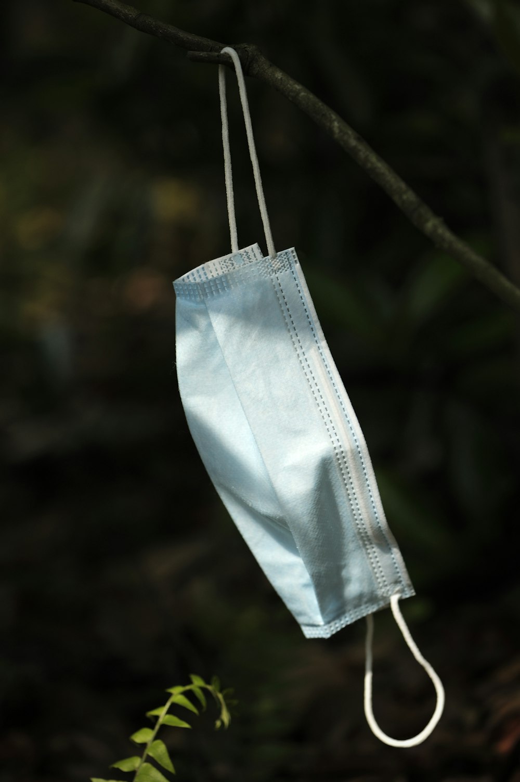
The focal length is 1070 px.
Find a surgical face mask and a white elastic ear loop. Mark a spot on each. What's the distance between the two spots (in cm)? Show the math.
Surgical face mask: pixel (286, 436), depth ~ 53.1 cm
White elastic ear loop: pixel (251, 154), depth ~ 52.0 cm
Gap in the image plane ~ 13.9 cm
Depth gap = 53.1 - 52.0 = 1.1 cm
Straight-line distance = sqrt(gap in the image plane**2 + depth gap**2) = sqrt(13.9**2 + 1.1**2) = 13.9 cm
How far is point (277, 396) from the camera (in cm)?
53.1
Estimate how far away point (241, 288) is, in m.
0.529
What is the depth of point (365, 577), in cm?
55.3
